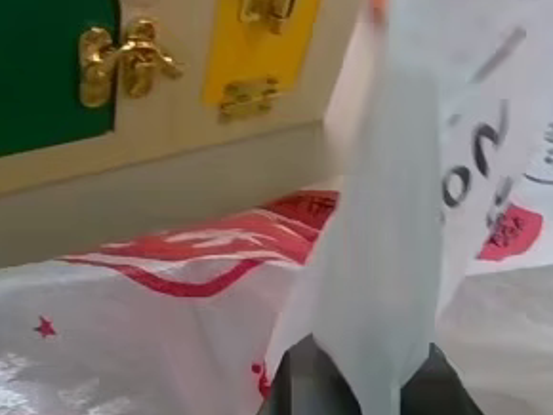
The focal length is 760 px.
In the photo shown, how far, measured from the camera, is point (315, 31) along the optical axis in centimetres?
28.1

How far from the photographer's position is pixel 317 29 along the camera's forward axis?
0.282 metres

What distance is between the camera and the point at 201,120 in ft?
0.930

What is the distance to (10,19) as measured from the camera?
0.692ft

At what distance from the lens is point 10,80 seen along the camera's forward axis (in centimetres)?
22.4

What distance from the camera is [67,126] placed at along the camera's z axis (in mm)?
249

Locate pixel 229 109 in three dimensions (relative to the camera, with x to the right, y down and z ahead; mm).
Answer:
(-17, -36, 287)

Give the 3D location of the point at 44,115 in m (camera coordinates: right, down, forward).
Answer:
(-0.072, -0.028, 0.240)

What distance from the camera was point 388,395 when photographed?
69 mm

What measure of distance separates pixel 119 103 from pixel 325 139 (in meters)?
0.093

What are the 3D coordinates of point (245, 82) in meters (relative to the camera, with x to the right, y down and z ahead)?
(-0.011, -0.045, 0.281)

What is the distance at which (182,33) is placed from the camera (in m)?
0.248

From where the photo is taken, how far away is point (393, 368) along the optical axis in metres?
0.071

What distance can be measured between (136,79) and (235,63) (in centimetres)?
3.9
